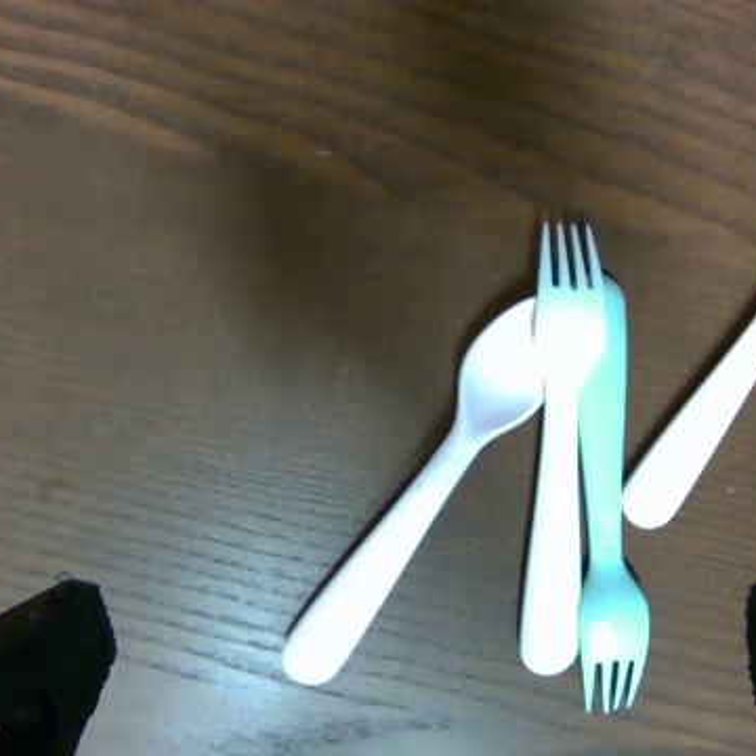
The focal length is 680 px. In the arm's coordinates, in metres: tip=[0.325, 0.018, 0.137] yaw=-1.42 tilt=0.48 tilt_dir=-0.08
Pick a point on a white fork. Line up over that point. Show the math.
White fork: at (553, 505)
Spot straight below the gripper: (368, 478)
Gap right in the picture ≈ 0.065 m
Gap up in the picture ≈ -0.009 m
Picture right, in the arm's axes = (cos(yaw), sin(yaw)) = (cos(-1.42), sin(-1.42)) = (0.150, -0.989)
Picture up, in the arm's axes = (-sin(yaw), cos(yaw)) = (0.989, 0.150)
Move = gap right × picture right + gap up × picture up = 0.065 × (0.150, -0.989) + (-0.009) × (0.989, 0.150) = (0.001, -0.066) m
Goal = tip + move = (0.325, 0.018) + (0.001, -0.066) = (0.326, -0.048) m
Length of the move = √(0.001² + (-0.066)²) = 0.066 m
Lined up before the move (within 0.02 m)? 0.066 ≥ 0.02, so no
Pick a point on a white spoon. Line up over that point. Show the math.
White spoon: at (397, 523)
Spot straight below the gripper: (368, 478)
Gap right in the picture ≈ 0.010 m
Gap up in the picture ≈ -0.015 m
Picture right, in the arm's axes = (cos(yaw), sin(yaw)) = (cos(-1.42), sin(-1.42)) = (0.150, -0.989)
Picture up, in the arm's axes = (-sin(yaw), cos(yaw)) = (0.989, 0.150)
Move = gap right × picture right + gap up × picture up = 0.010 × (0.150, -0.989) + (-0.015) × (0.989, 0.150) = (-0.013, -0.012) m
Goal = tip + move = (0.325, 0.018) + (-0.013, -0.012) = (0.312, 0.006) m
Length of the move = √((-0.013)² + (-0.012)²) = 0.018 m
Lined up before the move (within 0.02 m)? 0.018 < 0.02, so yes
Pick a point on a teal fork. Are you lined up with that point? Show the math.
Teal fork: at (605, 463)
Spot straight below the gripper: (368, 478)
Gap right in the picture ≈ 0.085 m
Gap up in the picture ≈ 0.005 m
Picture right, in the arm's axes = (cos(yaw), sin(yaw)) = (cos(-1.42), sin(-1.42)) = (0.150, -0.989)
Picture up, in the arm's axes = (-sin(yaw), cos(yaw)) = (0.989, 0.150)
Move = gap right × picture right + gap up × picture up = 0.085 × (0.150, -0.989) + 0.005 × (0.989, 0.150) = (0.018, -0.083) m
Goal = tip + move = (0.325, 0.018) + (0.018, -0.083) = (0.343, -0.065) m
Length of the move = √(0.018² + (-0.083)²) = 0.085 m
Lined up (within 0.02 m)? 0.085 ≥ 0.02, so no
